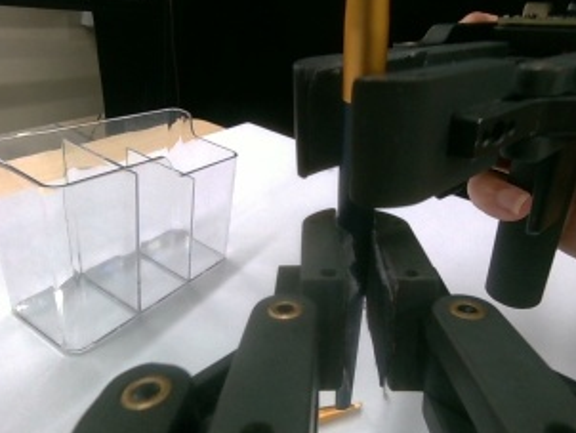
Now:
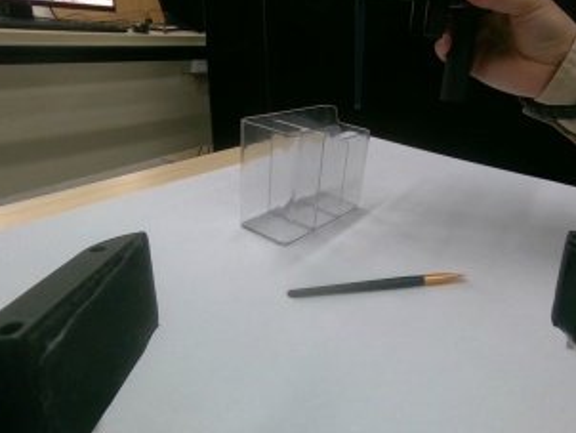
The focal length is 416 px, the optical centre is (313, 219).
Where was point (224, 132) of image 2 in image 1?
[117, 102]
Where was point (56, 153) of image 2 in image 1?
out of view
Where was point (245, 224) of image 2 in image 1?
[18, 307]
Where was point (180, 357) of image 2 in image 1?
out of view
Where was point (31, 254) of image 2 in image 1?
out of view
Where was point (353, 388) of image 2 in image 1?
out of view
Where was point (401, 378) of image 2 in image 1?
out of view
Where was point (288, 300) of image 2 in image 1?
out of view
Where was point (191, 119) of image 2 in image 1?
[85, 81]
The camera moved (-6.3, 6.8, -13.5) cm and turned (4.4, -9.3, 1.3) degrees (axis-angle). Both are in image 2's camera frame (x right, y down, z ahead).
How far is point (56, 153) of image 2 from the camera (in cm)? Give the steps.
Match in image 1: out of view, so can't triangulate
Estimated depth ≈ 140.6 cm
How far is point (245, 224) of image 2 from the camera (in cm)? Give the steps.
Match in image 1: (18, 307)
Lens distortion: small
Without the rotation = (18, 307) rotated by (-4.4, 9.3, -1.3) degrees = (108, 337)
Disparity in x = 108 - 245 = -137 px
Pixels from centre = 108 - 313 = -205 px
Depth = (focal length · move right - pixels from centre · move ahead) / disparity = (416 · (-6.3) - (-205) · (-13.5)) / (-137) = (-2620.8 - 2767.5) / (-137) = -5388.3 / (-137) = 39.3 cm
